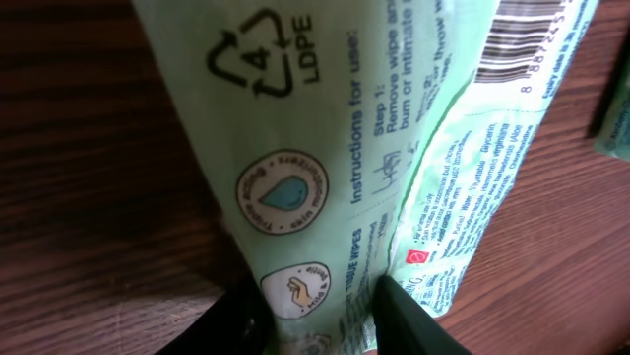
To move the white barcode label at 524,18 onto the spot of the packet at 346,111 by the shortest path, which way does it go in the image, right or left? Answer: left
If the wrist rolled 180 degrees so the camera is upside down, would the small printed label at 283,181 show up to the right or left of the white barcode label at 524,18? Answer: right
